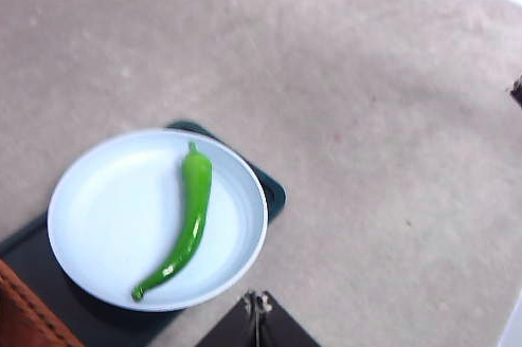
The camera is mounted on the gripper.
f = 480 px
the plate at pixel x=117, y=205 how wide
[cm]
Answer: 20.0cm
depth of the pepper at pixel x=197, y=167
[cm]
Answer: 49.4cm
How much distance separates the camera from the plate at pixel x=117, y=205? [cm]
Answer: 48.1cm
